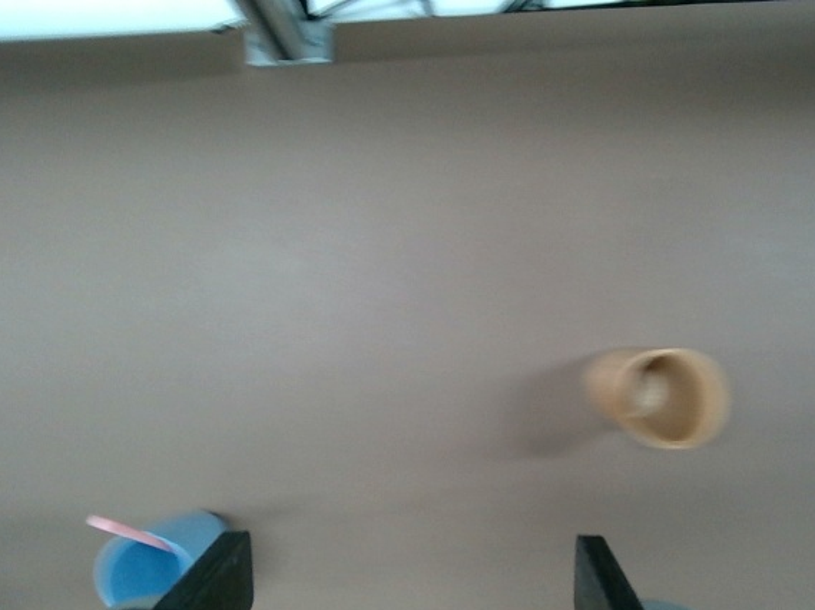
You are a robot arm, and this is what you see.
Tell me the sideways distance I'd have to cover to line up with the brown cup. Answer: right 21.6 cm
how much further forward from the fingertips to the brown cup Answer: 36.0 cm
